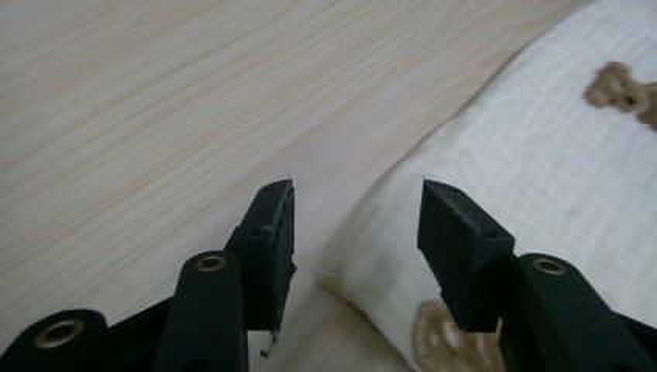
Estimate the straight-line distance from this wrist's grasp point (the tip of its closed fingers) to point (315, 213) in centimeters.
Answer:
4.0

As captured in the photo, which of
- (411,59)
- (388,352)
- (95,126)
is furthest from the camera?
(411,59)

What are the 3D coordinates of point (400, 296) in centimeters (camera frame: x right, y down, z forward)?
(2.9, 4.4, 13.5)

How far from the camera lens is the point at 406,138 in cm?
16.9

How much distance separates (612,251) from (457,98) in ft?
0.328

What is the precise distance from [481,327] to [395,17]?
0.193m

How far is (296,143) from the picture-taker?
167 mm

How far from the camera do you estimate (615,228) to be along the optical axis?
14.9 cm

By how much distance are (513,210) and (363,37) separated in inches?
5.05

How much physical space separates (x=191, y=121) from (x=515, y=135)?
0.166 meters

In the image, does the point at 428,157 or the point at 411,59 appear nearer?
the point at 428,157

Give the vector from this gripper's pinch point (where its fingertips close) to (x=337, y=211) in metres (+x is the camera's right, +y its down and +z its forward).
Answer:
(-0.006, 0.004, 0.037)

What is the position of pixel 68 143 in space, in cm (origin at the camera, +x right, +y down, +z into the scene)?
(-12.8, -2.1, 16.5)

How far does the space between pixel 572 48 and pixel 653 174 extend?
0.087 metres

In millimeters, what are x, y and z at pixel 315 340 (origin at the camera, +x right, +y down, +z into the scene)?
(-5, 58, 127)

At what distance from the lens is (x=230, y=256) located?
0.232ft

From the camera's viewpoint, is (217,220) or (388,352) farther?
(217,220)

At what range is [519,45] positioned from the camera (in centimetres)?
20.2

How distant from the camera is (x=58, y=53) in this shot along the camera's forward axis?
192 millimetres

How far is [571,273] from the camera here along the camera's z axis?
0.065m

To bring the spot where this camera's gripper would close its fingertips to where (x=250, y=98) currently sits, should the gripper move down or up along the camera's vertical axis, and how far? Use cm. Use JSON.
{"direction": "up", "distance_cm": 5.4}

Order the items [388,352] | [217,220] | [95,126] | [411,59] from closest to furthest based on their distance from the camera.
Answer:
[388,352]
[217,220]
[95,126]
[411,59]

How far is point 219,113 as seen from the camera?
0.570ft

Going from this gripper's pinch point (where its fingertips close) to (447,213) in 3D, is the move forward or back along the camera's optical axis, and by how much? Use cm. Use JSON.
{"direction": "back", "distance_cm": 2.8}

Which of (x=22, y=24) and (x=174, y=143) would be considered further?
(x=22, y=24)

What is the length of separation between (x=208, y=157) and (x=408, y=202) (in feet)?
0.318

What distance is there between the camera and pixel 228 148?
0.165 metres
